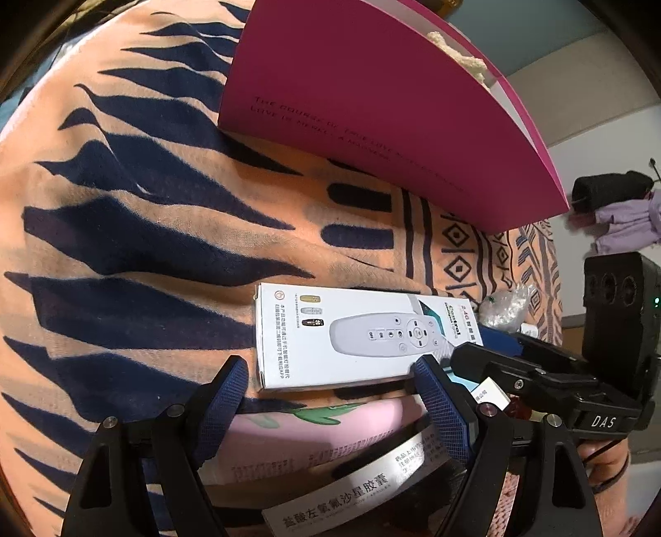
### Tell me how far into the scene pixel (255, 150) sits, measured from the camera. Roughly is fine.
13 centimetres

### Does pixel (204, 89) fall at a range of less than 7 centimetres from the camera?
nope

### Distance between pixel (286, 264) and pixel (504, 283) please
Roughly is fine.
25 centimetres

